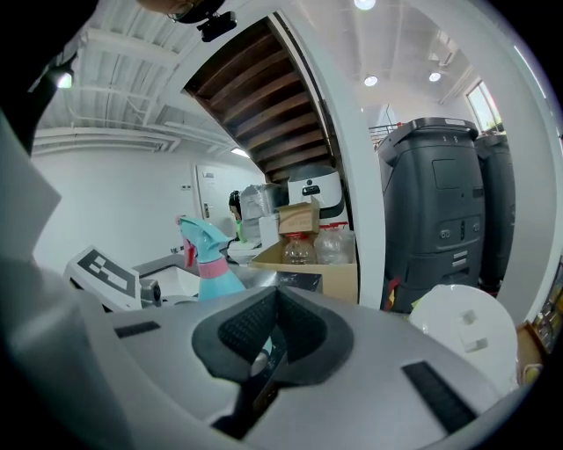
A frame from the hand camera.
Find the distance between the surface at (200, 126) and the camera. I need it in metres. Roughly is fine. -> about 1.96 metres
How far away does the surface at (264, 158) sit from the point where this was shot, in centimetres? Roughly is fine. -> about 214 centimetres
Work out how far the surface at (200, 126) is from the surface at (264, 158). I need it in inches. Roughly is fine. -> about 58 inches
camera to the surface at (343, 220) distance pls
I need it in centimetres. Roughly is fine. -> about 116 centimetres
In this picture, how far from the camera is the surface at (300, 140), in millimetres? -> about 1780 millimetres
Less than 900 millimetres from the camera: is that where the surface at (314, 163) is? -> no
